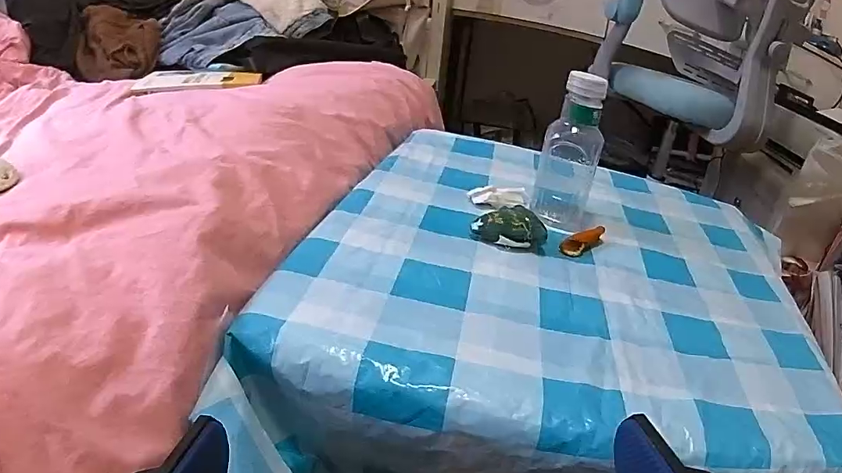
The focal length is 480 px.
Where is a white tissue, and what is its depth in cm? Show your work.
Position in the image: (496, 193)
Edges: (467, 197), (526, 197)
Span in the image = 526 - 467 = 59 px
Real span ≈ 6.3 cm
Distance = focal length · real span / span in the image = 480 · 6.3 / 59 = 51.3 cm
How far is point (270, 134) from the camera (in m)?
0.491
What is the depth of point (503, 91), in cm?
170.1
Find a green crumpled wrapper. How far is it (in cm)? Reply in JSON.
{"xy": [510, 228], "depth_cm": 42.6}
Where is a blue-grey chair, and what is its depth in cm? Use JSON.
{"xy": [711, 35], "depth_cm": 72.6}
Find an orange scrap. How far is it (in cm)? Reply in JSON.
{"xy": [582, 240], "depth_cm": 44.3}
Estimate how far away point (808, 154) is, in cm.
76.1
